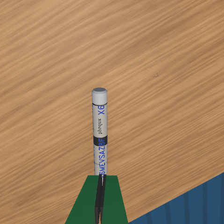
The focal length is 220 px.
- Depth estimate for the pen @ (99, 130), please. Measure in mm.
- 141 millimeters
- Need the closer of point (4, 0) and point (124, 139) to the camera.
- point (4, 0)
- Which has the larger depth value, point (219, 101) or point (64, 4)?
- point (219, 101)
